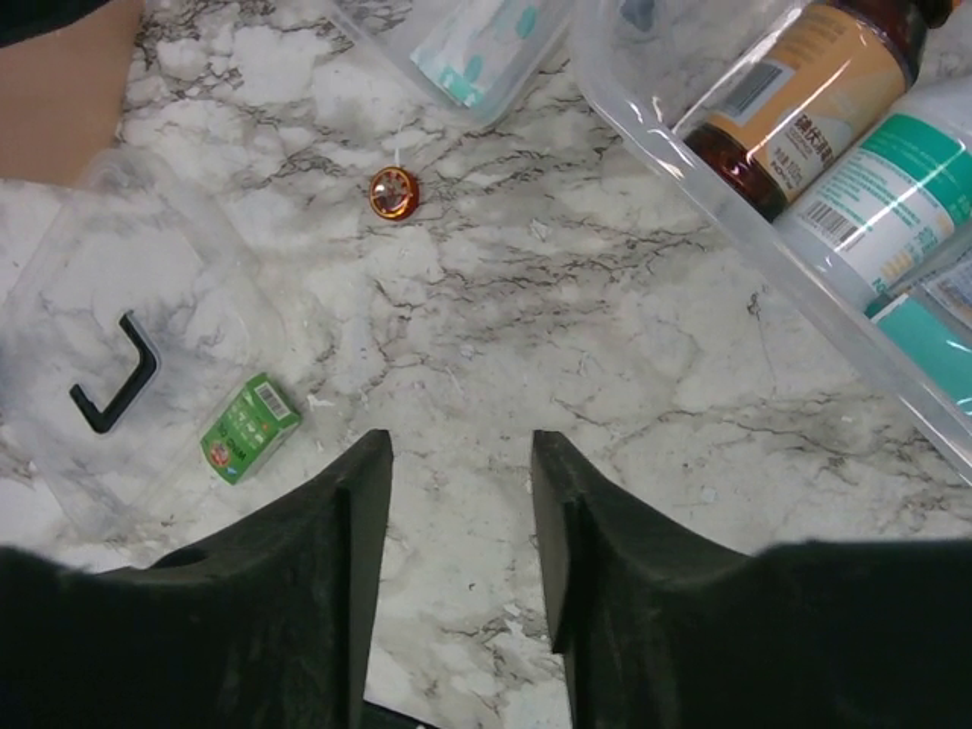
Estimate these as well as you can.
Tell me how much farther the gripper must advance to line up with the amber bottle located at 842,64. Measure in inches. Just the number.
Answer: 4
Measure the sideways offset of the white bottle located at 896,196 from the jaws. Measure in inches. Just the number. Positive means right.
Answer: +5
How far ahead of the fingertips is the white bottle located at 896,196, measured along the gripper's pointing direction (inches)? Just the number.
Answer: 3
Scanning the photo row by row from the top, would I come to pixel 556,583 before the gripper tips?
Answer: no
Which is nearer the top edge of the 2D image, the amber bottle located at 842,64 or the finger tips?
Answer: the amber bottle located at 842,64
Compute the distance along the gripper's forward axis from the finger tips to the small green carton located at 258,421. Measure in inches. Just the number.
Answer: 4
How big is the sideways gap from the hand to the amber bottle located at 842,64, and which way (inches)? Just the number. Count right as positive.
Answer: +5
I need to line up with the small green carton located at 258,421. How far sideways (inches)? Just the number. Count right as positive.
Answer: -5
